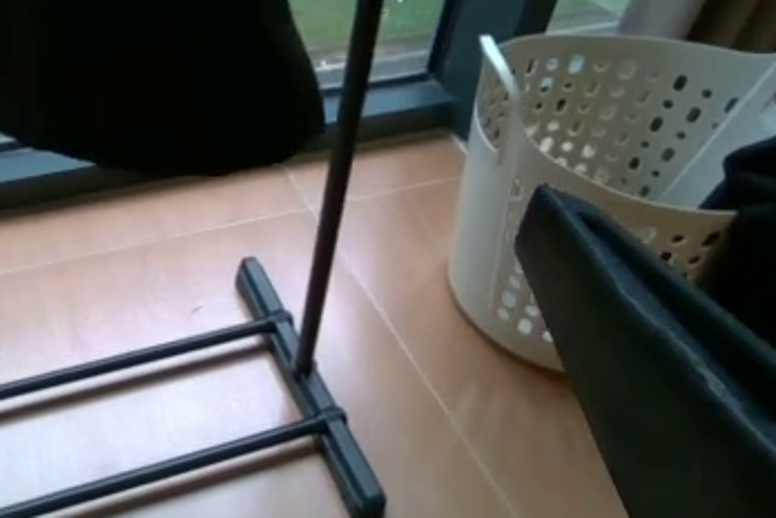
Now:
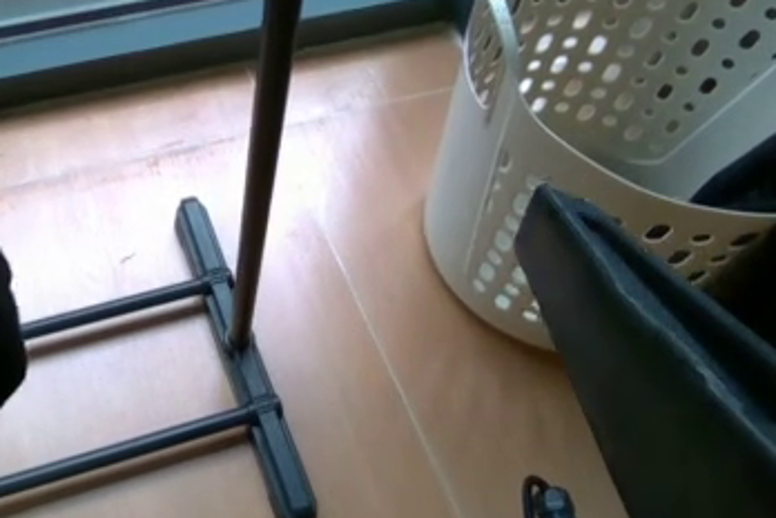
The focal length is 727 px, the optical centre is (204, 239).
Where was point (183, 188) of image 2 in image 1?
[242, 252]
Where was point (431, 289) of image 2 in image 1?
[461, 331]
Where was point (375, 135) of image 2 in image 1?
[397, 213]
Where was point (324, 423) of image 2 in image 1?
[381, 435]
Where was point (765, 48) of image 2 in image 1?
[706, 120]
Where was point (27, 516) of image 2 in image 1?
[127, 516]
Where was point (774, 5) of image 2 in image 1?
[707, 87]
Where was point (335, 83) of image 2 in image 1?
[358, 175]
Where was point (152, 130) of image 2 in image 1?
[207, 212]
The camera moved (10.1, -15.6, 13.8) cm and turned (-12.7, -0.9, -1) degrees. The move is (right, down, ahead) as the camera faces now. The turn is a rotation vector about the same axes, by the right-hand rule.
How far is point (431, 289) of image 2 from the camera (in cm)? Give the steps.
In image 1: (461, 331)
Lens distortion: small
Corrected for the turn = (461, 331) rotated by (12.7, 0.9, 1) degrees = (473, 174)
Disparity in y = 174 - 289 = -115 px
Pixels from centre = 174 - 239 = -65 px
Depth = (focal length · move down - pixels from centre · move ahead) / disparity = (727 · (-15.6) - (-65) · 13.8) / (-115) = (-11341.2 - (-897)) / (-115) = -10444.2 / (-115) = 90.8 cm
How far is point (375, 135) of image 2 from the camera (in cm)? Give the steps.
In image 1: (397, 213)
Lens distortion: small
Corrected for the turn = (397, 213) rotated by (12.7, 0.9, 1) degrees = (418, 51)
Disparity in y = 51 - 135 = -84 px
Pixels from centre = 51 - 239 = -188 px
Depth = (focal length · move down - pixels from centre · move ahead) / disparity = (727 · (-15.6) - (-188) · 13.8) / (-84) = (-11341.2 - (-2594.4)) / (-84) = -8746.8 / (-84) = 104.1 cm
